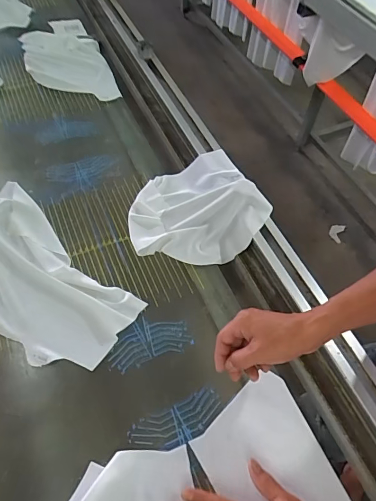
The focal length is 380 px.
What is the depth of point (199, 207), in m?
0.647
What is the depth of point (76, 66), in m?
0.929
